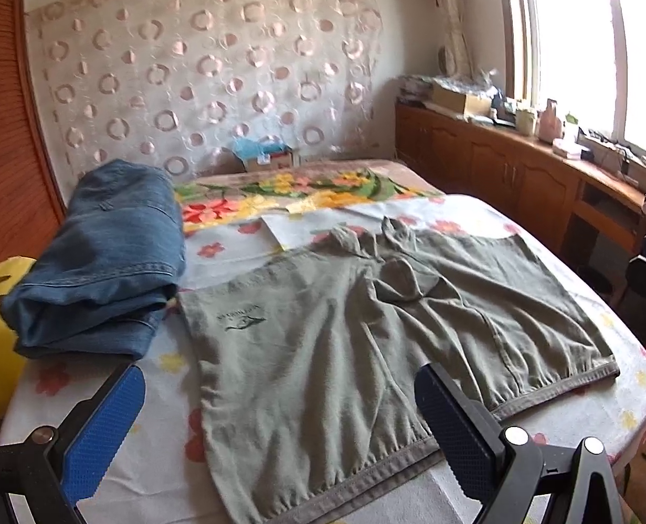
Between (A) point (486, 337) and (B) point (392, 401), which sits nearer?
(B) point (392, 401)

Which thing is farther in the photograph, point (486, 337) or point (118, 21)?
point (118, 21)

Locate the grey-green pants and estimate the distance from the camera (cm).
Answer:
(370, 340), 25.6 cm

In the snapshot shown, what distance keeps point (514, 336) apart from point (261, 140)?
197.0 cm

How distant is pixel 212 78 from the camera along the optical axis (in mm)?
1653

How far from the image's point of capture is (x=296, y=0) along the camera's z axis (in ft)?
5.021

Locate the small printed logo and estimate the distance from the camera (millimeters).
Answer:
(241, 319), 284 millimeters

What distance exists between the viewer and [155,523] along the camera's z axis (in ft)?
0.420

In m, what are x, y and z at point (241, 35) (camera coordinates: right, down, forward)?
(-0.435, -1.381, 1.563)

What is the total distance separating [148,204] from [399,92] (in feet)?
7.292

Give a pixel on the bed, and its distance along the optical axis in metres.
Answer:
(160, 513), 0.135 metres

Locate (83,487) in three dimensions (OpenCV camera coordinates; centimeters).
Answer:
(-5.8, 5.7, 4.9)

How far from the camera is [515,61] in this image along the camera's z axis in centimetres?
139.4

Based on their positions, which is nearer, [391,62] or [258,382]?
[258,382]

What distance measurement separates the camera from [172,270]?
24.4 cm

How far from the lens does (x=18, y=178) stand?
65.6 cm

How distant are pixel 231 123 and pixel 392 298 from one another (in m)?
1.885

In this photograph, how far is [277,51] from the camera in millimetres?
1682

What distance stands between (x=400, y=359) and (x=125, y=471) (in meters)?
0.221

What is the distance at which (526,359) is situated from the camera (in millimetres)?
238
